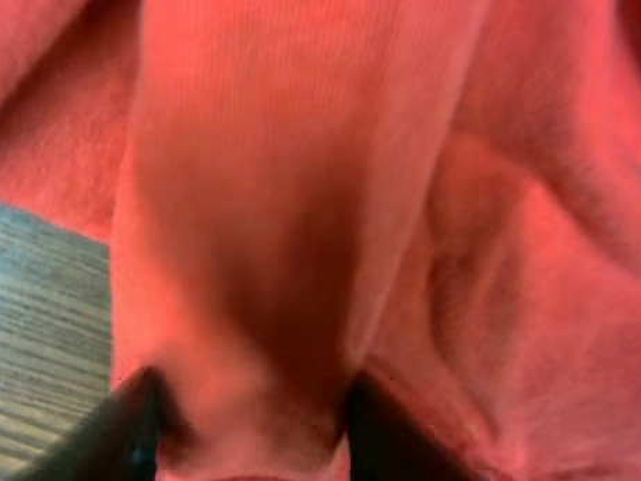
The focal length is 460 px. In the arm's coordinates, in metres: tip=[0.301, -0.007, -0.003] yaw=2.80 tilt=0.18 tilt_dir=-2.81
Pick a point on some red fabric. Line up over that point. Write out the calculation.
Red fabric: at (374, 161)
Where the gripper would land: (251, 391)
Error right in the image ~ 0.021 m
Error up in the image ~ 0.049 m
Image right, in the arm's axes = (cos(yaw), sin(yaw)) = (cos(2.80), sin(2.80)) = (-0.942, 0.335)
Image up, in the arm's axes = (-sin(yaw), cos(yaw)) = (-0.335, -0.942)
Move = error right * image right + error up * image up = 0.021 * (-0.942, 0.335) + 0.049 * (-0.335, -0.942) = (-0.036, -0.039) m
Target = tip + move = (0.301, -0.007) + (-0.036, -0.039) = (0.265, -0.046) m
Distance to move = sqrt((-0.036)**2 + (-0.039)**2) = 0.053 m
Already lined up (within 0.02 m)? 0.053 >= 0.02, so no
